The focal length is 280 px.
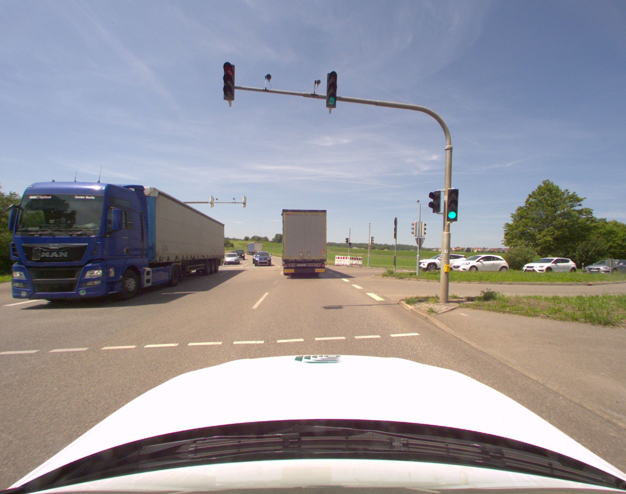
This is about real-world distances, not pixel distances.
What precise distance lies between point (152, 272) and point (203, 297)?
2.53 m

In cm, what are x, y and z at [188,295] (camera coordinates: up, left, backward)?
(-176, 456, -1029)

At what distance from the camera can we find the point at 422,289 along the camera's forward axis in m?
11.4

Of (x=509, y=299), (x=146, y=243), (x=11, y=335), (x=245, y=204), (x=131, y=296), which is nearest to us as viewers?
(x=11, y=335)

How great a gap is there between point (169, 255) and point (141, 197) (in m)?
2.77

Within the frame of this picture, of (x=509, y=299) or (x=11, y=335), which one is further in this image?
(x=509, y=299)

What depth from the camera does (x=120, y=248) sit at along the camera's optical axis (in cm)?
872

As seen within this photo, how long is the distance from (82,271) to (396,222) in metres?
14.9

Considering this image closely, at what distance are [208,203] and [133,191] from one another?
12924mm

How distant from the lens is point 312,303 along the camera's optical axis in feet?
27.5

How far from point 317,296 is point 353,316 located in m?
3.23

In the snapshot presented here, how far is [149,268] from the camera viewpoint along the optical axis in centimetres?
1052

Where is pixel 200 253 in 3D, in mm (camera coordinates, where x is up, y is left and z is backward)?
(-401, 6716, -16710)

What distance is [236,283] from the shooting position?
14.4m

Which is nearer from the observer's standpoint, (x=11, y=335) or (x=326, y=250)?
(x=11, y=335)

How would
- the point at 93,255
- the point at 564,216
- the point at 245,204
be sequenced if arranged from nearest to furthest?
1. the point at 93,255
2. the point at 245,204
3. the point at 564,216

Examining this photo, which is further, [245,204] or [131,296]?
[245,204]

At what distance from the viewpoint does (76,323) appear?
6.32m

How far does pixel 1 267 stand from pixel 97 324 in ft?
67.2

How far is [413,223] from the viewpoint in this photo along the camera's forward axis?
56.0 ft

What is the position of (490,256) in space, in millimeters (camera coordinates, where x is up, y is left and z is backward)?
(-763, -14031, -22172)

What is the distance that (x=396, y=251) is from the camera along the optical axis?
17.1m

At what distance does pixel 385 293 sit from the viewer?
10343 mm
